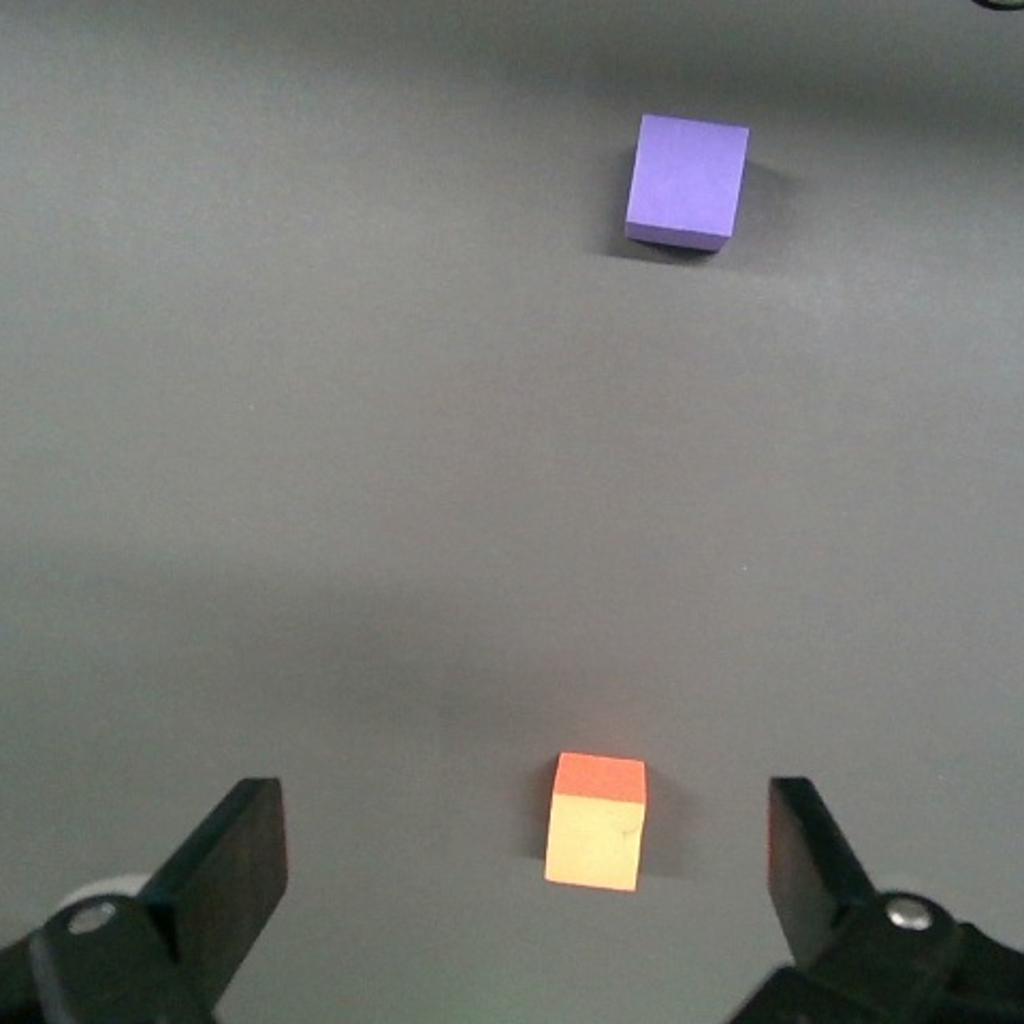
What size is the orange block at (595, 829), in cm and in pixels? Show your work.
Actual size ≈ 8.4 cm
Endpoints: (589, 886), (604, 757)
Apparent size = √((604 − 589)² + (886 − 757)²) = 130 px
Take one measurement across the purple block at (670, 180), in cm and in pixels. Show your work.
Actual size ≈ 6.0 cm
Endpoints: (634, 175), (738, 191)
Apparent size = √((738 − 634)² + (191 − 175)²) = 105 px
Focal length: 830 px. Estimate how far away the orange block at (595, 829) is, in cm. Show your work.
Depth = focal length × actual size ÷ apparent size = 830 × 8.4 ÷ 130 = 53.6 cm
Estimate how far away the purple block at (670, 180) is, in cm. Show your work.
Depth = focal length × actual size ÷ apparent size = 830 × 6.0 ÷ 105 = 47.4 cm
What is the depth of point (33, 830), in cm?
63.2
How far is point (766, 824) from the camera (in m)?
0.587
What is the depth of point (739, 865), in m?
0.593
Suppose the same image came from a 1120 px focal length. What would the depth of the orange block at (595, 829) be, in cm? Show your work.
Depth = focal length × actual size ÷ apparent size = 1120 × 8.4 ÷ 130 = 72.4 cm
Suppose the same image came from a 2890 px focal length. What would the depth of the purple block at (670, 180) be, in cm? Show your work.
Depth = focal length × actual size ÷ apparent size = 2890 × 6.0 ÷ 105 = 165.1 cm
